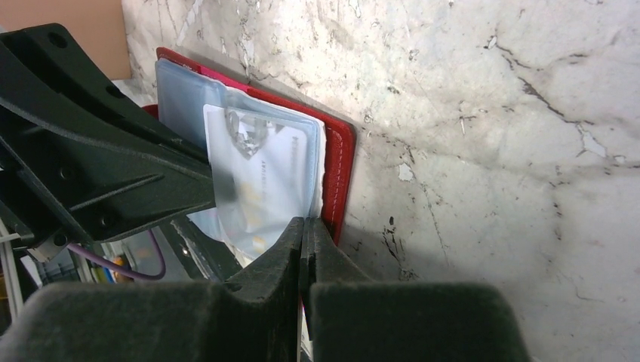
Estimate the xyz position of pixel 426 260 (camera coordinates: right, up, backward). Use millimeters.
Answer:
(36, -27, -113)

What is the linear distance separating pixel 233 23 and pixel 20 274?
2647 millimetres

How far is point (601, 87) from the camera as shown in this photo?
6.6 cm

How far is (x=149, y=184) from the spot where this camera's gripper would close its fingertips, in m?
0.08

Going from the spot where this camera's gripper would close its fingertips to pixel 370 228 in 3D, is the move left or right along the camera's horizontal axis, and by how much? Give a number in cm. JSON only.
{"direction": "right", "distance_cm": 2.6}

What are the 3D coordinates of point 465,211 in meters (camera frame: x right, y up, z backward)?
(0.042, -0.008, -0.097)

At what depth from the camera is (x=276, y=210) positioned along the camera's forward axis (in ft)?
0.51

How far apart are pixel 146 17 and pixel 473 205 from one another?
0.909 ft

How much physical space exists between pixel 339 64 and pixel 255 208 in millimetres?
84

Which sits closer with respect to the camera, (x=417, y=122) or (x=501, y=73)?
(x=501, y=73)

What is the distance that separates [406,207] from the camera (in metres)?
0.11

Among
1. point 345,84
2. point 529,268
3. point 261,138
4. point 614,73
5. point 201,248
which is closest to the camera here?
point 614,73

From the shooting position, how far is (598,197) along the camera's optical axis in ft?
0.24

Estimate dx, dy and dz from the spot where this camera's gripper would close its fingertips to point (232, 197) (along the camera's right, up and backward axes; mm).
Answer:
(-40, 11, -19)

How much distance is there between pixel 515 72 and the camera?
7.7 cm

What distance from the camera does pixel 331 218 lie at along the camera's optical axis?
0.14 m

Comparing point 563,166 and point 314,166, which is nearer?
point 563,166

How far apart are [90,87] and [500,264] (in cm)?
18.9

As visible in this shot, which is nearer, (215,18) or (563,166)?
(563,166)

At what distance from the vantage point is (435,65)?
0.09 metres

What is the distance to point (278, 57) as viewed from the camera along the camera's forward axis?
143 millimetres

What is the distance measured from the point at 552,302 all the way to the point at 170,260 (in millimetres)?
429

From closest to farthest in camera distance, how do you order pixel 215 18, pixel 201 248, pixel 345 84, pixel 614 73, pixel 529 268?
pixel 614 73 → pixel 529 268 → pixel 345 84 → pixel 215 18 → pixel 201 248

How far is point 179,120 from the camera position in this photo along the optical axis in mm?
189

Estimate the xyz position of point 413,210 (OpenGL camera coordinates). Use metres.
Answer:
(0.031, -0.009, -0.111)

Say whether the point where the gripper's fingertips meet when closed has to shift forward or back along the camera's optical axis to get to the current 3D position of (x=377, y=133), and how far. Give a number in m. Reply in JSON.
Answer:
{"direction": "back", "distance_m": 0.036}
